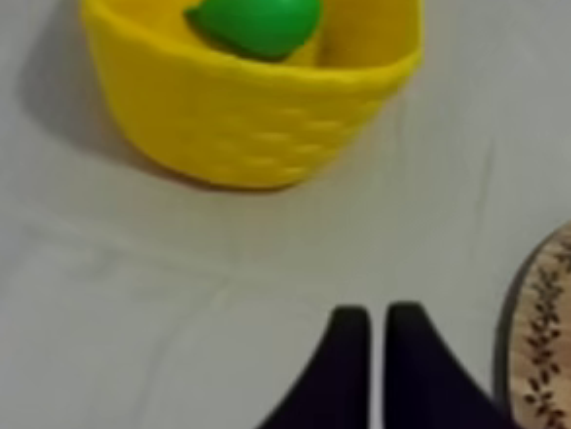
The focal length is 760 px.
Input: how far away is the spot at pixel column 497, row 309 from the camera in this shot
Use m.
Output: Looks like 0.459 metres.
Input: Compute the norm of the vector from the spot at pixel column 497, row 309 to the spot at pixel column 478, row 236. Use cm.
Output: Approximately 5.5 centimetres.
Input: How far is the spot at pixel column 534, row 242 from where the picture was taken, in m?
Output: Roughly 0.494 metres from the viewpoint.
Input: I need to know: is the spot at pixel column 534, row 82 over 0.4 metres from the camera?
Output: Yes
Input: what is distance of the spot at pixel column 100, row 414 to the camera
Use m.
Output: Looks like 0.374 metres.
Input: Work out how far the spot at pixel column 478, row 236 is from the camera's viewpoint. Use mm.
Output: Close to 491 millimetres.
